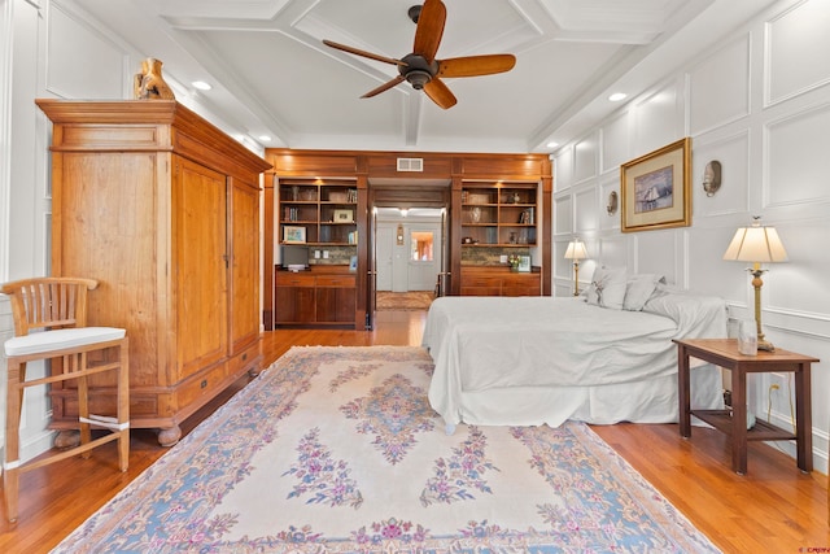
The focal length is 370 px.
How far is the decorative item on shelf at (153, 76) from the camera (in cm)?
226.8
